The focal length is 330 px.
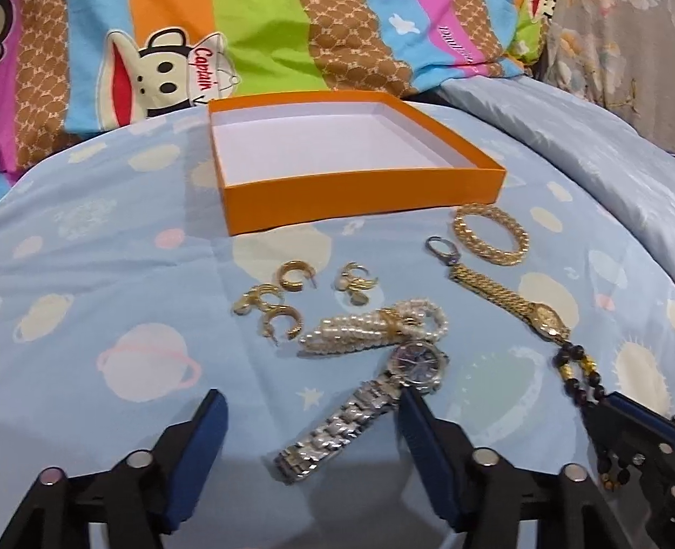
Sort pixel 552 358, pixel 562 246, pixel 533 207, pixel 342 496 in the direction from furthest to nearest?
pixel 533 207
pixel 562 246
pixel 552 358
pixel 342 496

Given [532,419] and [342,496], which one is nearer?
[342,496]

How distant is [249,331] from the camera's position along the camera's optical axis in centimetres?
14.2

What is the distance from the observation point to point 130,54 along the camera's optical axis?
1.048ft

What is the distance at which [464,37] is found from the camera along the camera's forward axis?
0.569 meters

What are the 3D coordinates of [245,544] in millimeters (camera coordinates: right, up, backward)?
(-29, -88, -80)

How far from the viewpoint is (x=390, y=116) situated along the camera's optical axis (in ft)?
1.173

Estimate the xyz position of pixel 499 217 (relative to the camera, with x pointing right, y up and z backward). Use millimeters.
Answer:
(122, 45, -228)

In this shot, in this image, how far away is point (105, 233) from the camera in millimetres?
181

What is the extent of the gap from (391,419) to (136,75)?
1.632 feet

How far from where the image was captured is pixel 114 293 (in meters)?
0.148

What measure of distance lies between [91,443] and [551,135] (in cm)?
53.7

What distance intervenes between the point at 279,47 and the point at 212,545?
0.584 meters

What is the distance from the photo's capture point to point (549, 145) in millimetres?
349

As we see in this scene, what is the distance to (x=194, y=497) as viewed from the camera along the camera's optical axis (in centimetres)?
6.8

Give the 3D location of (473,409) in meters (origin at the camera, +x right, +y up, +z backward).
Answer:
(0.058, -0.055, -0.123)

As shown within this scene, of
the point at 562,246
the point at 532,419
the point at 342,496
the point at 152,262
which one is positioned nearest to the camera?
the point at 342,496

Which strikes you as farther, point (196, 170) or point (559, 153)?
point (559, 153)

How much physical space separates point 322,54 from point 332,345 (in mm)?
517

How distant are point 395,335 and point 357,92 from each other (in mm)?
314

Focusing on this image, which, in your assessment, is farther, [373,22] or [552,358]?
[373,22]

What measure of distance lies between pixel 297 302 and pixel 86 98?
0.471 m

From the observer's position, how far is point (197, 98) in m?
0.391
